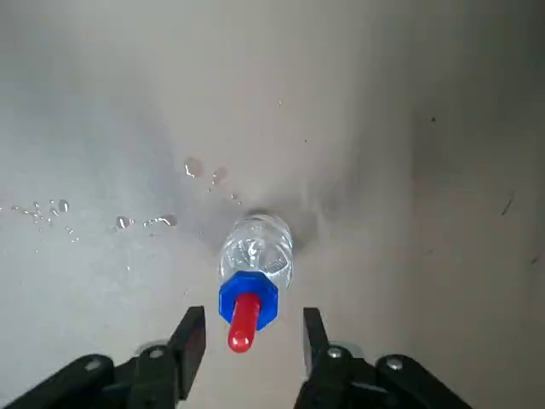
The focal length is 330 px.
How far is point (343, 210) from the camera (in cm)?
28.6
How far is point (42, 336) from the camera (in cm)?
33.4
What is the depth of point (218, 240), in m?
0.299
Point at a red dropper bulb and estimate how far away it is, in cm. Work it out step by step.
Pixel: (249, 302)
Edges: (231, 320), (256, 325)
Apparent size = √((256 - 231)² + (325 - 320)²) = 25 px
Physical size ≈ 1.4 cm
Distance = focal length · physical size / apparent size = 330 · 1.4 / 25 = 18.5 cm
